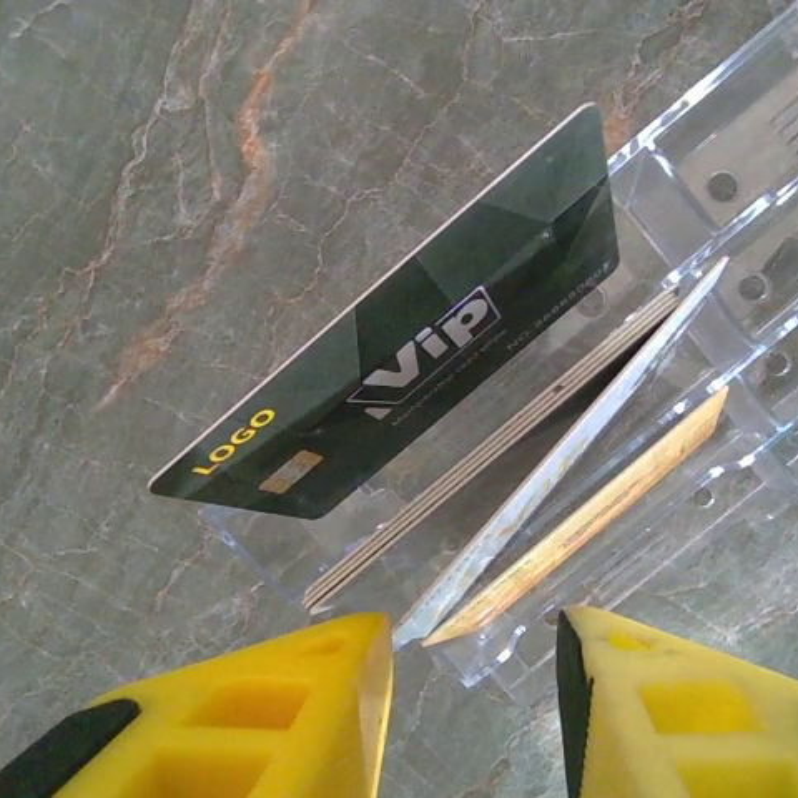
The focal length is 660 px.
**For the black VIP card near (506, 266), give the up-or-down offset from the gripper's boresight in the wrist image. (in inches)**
The up/down offset of the black VIP card near (506, 266) from the tool axis, in the gripper's own frame, is 1.8 inches up.

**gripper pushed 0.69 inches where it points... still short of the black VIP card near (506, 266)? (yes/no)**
yes

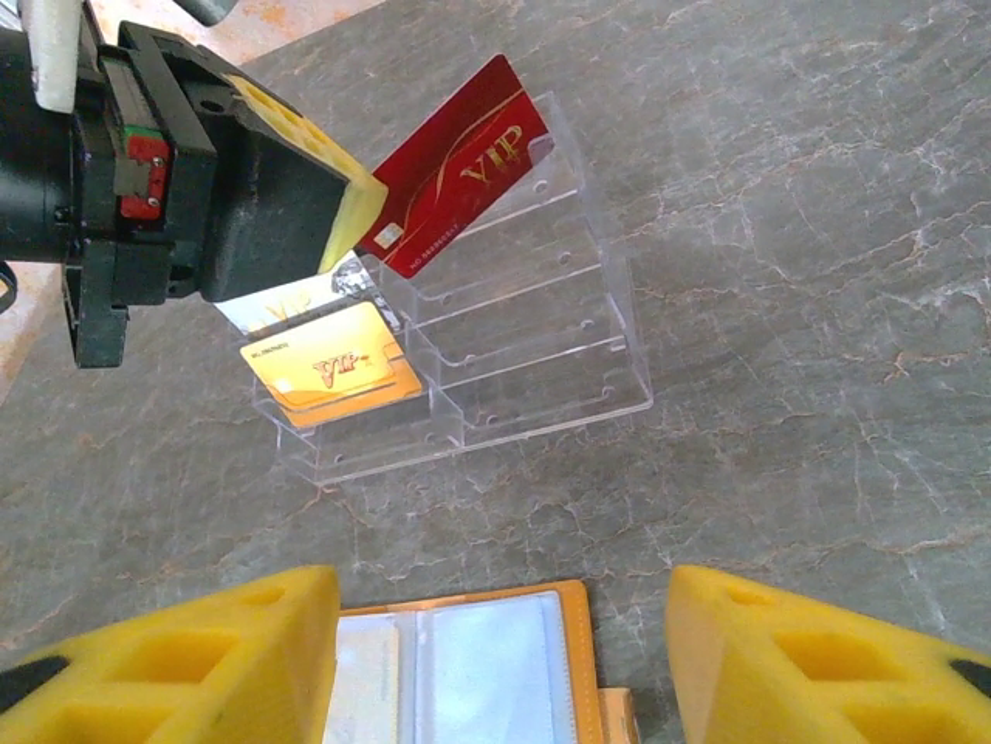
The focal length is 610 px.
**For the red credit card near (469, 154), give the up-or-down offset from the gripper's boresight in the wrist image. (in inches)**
The up/down offset of the red credit card near (469, 154) from the tool axis, in the gripper's own frame, is 1.8 inches up.

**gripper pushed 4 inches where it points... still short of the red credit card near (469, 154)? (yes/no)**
yes

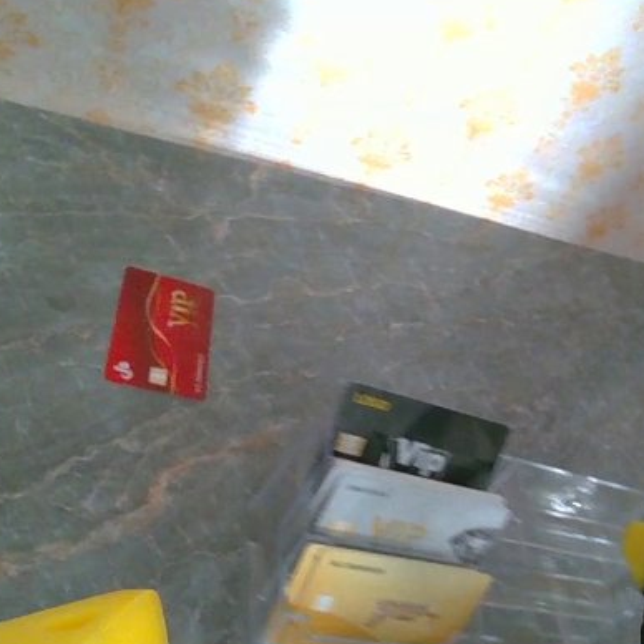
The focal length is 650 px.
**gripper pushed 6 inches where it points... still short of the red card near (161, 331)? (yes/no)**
yes

